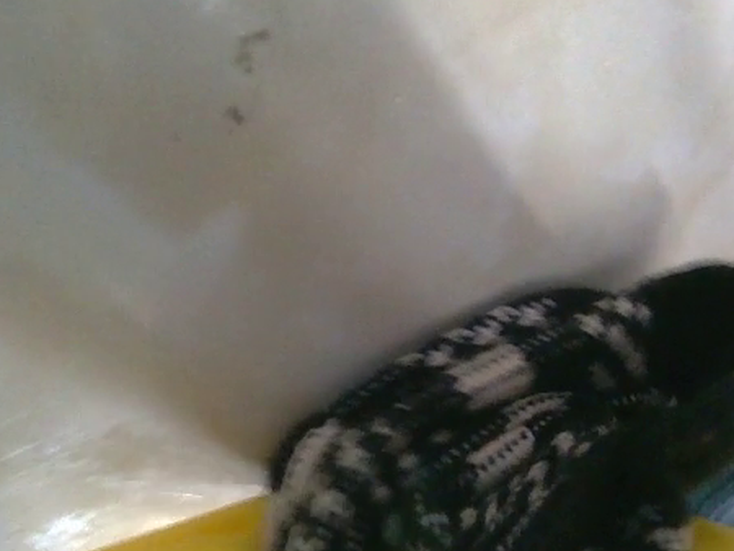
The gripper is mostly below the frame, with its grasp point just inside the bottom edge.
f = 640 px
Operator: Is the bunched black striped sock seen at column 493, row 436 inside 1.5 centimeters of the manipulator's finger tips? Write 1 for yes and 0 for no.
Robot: 0
